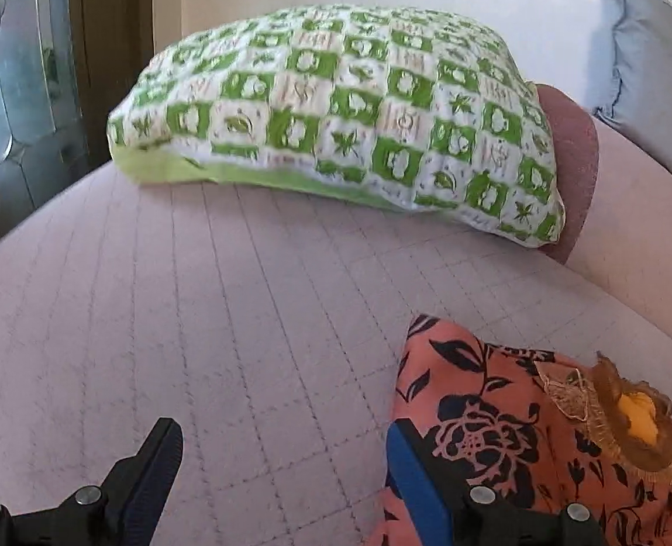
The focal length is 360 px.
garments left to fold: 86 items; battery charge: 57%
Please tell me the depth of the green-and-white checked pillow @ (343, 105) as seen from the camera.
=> About 11.9 in
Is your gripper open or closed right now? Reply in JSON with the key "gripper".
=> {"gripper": "open"}
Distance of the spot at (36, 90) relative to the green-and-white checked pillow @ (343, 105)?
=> About 26.2 in
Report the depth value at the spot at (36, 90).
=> About 18.6 in
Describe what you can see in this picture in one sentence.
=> A green-and-white patterned pillow lies on a pale quilted surface, with a salmon cloth printed with dark flowers between it and the gripper jaws.
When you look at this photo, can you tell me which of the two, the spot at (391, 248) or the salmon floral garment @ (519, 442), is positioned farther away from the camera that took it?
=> The spot at (391, 248)
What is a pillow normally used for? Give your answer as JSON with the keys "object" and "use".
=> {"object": "pillow", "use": "supporting the head while resting or sleeping"}
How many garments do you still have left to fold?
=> I have 86 garments left to fold.
